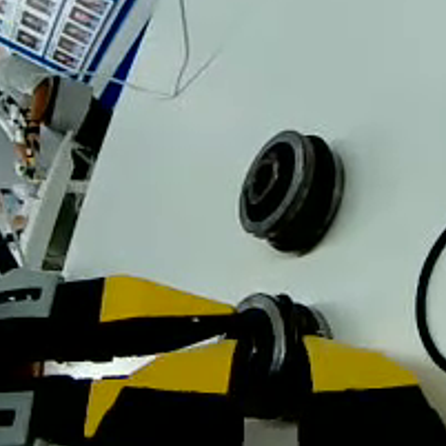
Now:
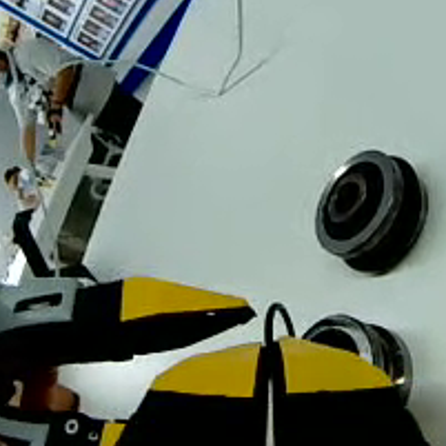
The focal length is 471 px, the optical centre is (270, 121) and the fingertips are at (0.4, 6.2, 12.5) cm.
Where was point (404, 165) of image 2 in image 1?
[319, 142]
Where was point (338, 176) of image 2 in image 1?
[258, 159]
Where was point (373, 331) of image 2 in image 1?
[293, 308]
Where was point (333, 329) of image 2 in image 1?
[253, 307]
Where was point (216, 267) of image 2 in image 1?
[176, 265]
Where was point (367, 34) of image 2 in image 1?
[296, 22]
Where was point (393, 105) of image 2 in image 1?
[316, 87]
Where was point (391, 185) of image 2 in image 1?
[301, 163]
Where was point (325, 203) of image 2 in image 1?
[246, 186]
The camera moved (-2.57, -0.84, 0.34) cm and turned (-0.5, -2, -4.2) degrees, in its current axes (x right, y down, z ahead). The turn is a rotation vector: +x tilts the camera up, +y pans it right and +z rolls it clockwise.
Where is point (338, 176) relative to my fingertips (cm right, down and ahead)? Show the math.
Match in image 1: (258, 159)
Lens distortion: small
Corrected for the turn = (258, 159) rotated by (0.5, 2, 4.2) degrees = (272, 154)
Shift in x = 272 − 338 = -66 px
Pixels from centre = 272 − 270 = 2 px
Depth = (focal length × move right − pixels from centre × move ahead) ÷ shift = (471 × (-2.57) − 2 × 0.34) ÷ (-66) = (-1210.47 − 0.68) ÷ (-66) = -1211.15 ÷ (-66) = 18.4 cm
Right of the camera = (x − centre x) × depth ÷ focal length = (338 − 270) × 18.4 ÷ 471 = 2.7 cm
Down from the camera = (y − centre y) × depth ÷ focal length = (176 − 121) × 18.4 ÷ 471 = 2.1 cm
From the fingertips = (right, down, depth) − fingertips = (2.7, 2.1, 18.4) − (0.4, 6.2, 12.5) = (2.3, -4.1, 5.9) cm
Between the fingers? no
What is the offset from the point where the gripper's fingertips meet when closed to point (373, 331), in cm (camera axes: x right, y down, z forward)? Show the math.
Match in image 1: (293, 308)
Lens distortion: too large to triangulate
Depth by eye ≈ 13.2 cm
Right of the camera ≈ 3.2 cm
Down from the camera ≈ 6.5 cm
From the fingertips = (right, down, depth) − fingertips = (3.2, 6.5, 13.2) − (0.4, 6.2, 12.5) = (2.8, 0.3, 0.7) cm
Between the fingers? maybe
